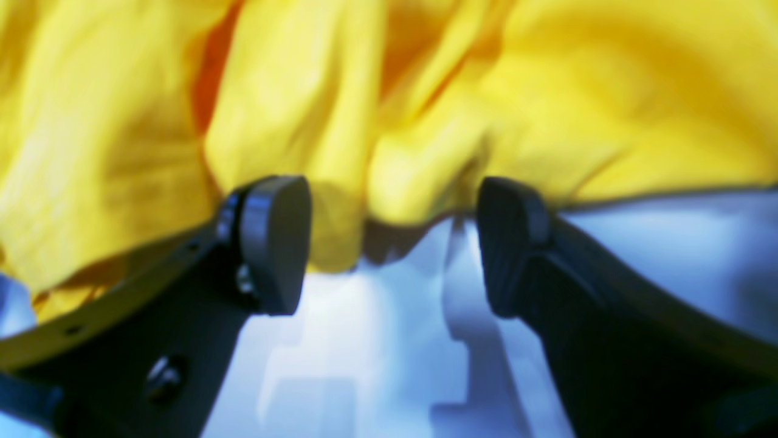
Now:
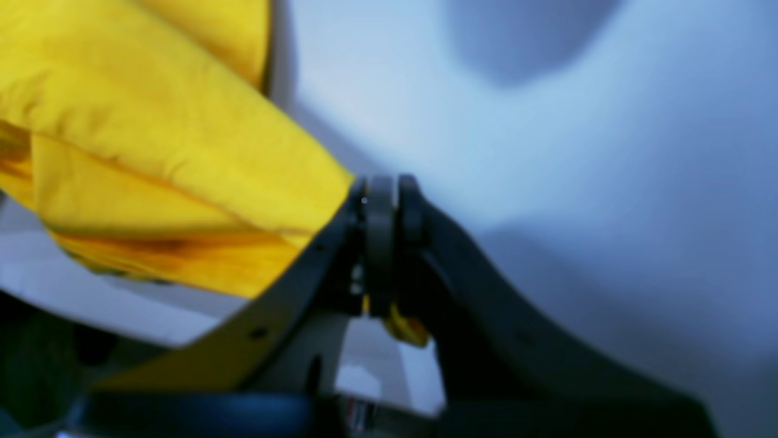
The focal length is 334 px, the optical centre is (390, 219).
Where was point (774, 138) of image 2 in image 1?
out of view
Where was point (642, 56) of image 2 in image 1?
out of view
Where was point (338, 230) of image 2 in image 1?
on the gripper
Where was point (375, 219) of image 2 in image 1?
moved
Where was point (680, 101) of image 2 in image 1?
out of view
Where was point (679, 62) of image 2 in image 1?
out of view
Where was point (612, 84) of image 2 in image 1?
out of view
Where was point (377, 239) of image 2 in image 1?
moved
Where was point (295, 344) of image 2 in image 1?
on the gripper
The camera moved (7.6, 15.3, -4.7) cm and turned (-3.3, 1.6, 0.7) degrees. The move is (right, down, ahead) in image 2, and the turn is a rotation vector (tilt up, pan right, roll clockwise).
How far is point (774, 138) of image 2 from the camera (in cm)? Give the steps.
In image 1: out of view, so can't triangulate
Depth by eye ≈ 13.0 cm
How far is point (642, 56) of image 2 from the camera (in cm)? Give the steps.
In image 1: out of view, so can't triangulate
Depth by eye ≈ 14.0 cm
